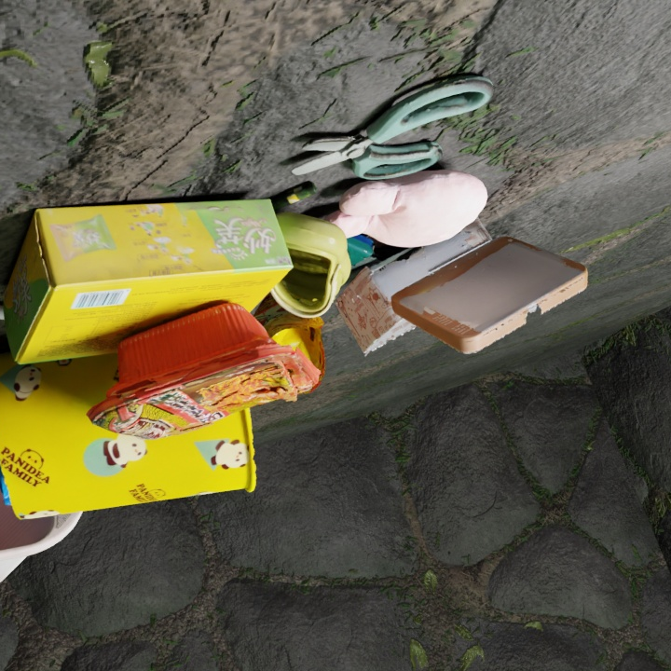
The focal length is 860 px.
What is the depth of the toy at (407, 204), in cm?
83.0
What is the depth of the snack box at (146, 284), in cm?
73.1
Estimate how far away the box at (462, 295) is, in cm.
98.1
